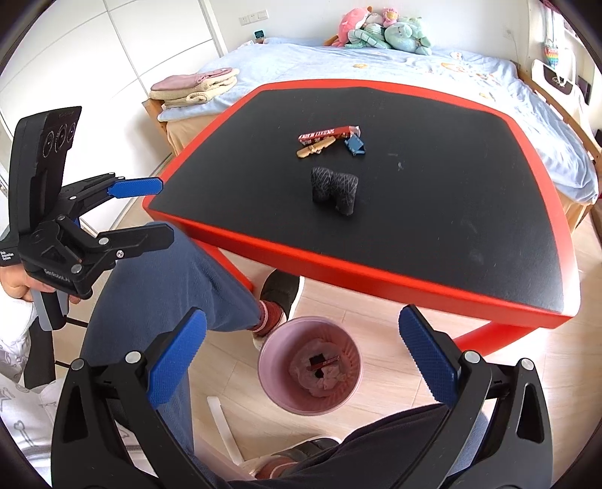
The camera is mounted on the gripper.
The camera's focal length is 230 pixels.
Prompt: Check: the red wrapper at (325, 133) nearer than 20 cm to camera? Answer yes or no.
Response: no

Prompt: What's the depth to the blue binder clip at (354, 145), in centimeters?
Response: 30.2 cm

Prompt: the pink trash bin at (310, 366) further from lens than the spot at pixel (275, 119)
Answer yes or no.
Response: yes

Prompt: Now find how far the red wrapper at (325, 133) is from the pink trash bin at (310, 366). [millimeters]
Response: 548 mm

